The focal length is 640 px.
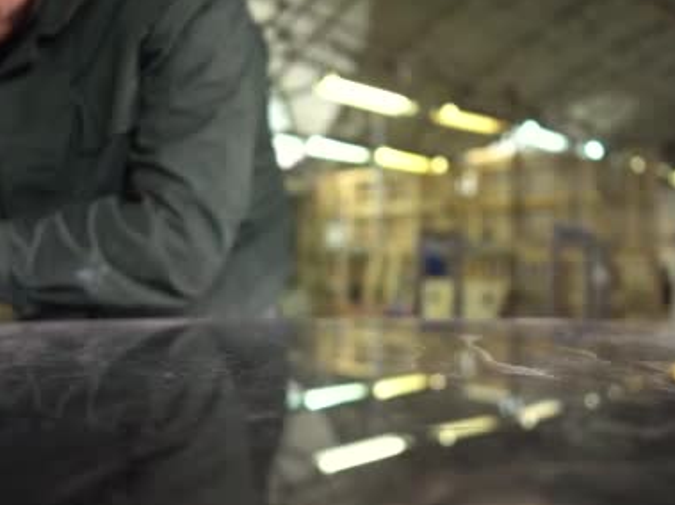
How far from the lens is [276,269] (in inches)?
46.7

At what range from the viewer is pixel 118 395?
41cm

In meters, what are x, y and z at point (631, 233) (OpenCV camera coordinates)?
(2.76, -0.18, 5.85)

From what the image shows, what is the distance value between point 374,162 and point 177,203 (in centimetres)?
640

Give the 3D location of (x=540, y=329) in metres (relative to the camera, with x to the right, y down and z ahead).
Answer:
(0.29, 0.11, 0.88)

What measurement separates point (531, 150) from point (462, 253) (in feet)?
8.30

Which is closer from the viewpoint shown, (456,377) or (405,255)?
(456,377)

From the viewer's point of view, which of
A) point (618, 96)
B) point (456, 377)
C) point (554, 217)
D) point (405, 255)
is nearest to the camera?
point (456, 377)

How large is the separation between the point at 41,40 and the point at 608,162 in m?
6.20

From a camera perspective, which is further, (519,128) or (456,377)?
(519,128)

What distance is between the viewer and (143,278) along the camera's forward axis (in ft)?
2.85

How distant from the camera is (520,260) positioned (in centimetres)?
572

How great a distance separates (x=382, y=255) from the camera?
6.98 metres

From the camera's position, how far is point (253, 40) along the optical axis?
103 cm

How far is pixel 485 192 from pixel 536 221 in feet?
2.05

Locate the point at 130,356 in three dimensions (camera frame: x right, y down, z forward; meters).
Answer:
(-0.18, 0.09, 0.58)

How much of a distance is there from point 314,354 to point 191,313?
1.65 feet

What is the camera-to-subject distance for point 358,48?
7.10m

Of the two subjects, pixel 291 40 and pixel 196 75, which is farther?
pixel 291 40

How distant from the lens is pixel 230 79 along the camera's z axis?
3.06ft

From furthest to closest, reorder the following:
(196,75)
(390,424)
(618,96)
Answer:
(618,96) → (196,75) → (390,424)

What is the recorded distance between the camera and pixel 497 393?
1.33 ft
